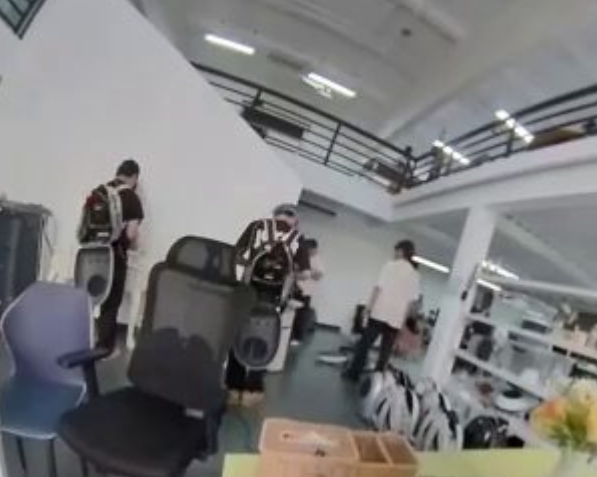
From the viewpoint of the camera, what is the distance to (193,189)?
3291mm

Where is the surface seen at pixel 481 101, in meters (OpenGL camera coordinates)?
(3.729, 3.371, -6.062)

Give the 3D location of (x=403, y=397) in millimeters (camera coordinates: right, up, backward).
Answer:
(737, -1203, -1996)

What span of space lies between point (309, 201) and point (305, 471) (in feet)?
17.70

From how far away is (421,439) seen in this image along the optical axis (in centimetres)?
175.5

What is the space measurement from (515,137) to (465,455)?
3.79 m

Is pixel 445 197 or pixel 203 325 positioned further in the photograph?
pixel 445 197

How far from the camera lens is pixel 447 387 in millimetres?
2702

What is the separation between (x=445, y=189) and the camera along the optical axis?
3718 millimetres

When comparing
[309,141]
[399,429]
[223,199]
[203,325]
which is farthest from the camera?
[309,141]

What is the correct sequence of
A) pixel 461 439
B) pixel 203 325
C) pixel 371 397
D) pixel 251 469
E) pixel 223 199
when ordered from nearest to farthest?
1. pixel 251 469
2. pixel 203 325
3. pixel 461 439
4. pixel 371 397
5. pixel 223 199

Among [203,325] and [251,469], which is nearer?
[251,469]

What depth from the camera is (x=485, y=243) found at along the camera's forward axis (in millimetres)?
2936

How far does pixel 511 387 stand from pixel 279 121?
507.5 cm

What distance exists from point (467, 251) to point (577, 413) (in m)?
2.98

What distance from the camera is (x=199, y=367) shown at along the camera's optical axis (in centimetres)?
128.5

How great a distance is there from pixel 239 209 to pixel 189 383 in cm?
228.8

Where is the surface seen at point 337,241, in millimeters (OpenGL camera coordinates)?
(724, -45, -5955)

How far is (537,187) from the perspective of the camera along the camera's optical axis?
7.348ft

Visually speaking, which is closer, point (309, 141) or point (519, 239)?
point (519, 239)

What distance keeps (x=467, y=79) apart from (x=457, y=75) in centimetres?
43.5

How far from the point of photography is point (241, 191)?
339.1cm

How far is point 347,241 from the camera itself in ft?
19.68
